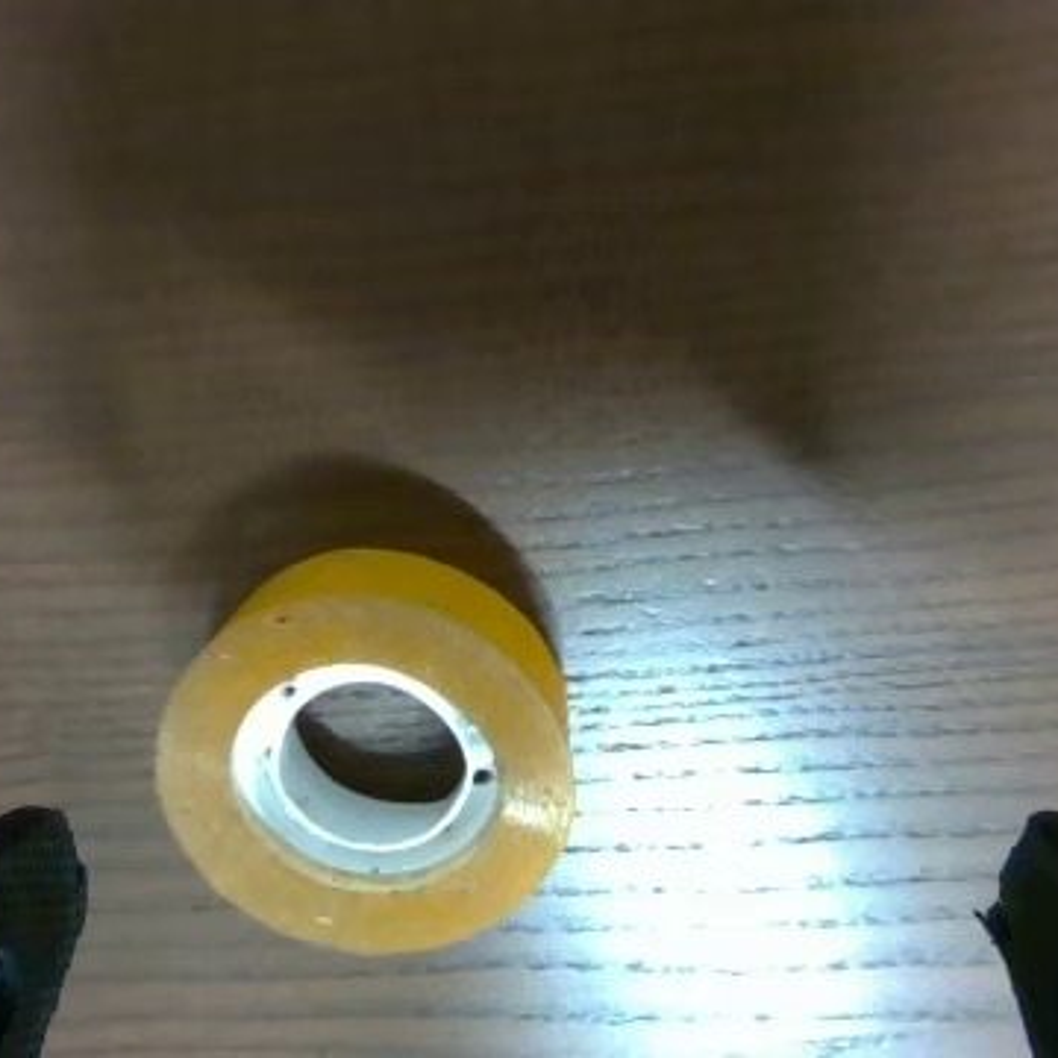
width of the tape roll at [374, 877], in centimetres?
5.4 centimetres

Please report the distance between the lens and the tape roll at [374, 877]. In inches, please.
5.2 inches

